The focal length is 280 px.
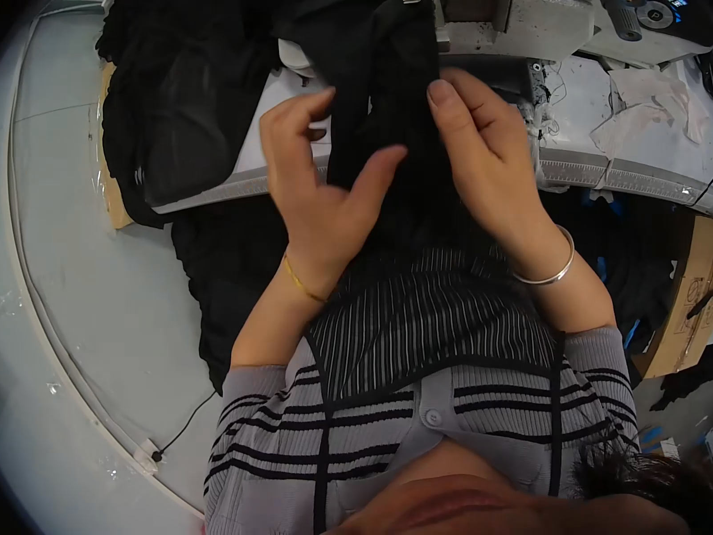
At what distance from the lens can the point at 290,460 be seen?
154mm

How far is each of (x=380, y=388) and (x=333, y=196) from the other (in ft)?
0.457

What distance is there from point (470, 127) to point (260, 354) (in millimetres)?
304

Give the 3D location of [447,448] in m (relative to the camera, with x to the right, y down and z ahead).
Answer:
(0.057, 0.117, 0.143)

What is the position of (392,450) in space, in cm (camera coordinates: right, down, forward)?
(2.2, 11.8, 14.7)

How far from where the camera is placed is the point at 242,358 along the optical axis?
0.311m

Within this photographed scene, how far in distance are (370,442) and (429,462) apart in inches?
1.63

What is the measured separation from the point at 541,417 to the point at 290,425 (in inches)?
7.27

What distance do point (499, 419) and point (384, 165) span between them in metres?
0.186

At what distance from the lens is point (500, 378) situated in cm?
17.3

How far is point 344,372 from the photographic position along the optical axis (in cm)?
20.0

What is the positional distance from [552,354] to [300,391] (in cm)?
21.5

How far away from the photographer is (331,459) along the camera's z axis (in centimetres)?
15.1

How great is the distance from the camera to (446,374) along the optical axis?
18.1cm

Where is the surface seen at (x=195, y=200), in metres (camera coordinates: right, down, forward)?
(-0.249, -0.102, 0.361)

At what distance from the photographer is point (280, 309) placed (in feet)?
0.918

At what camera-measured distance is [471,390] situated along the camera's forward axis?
0.171 meters

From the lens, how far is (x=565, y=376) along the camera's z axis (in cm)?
16.1
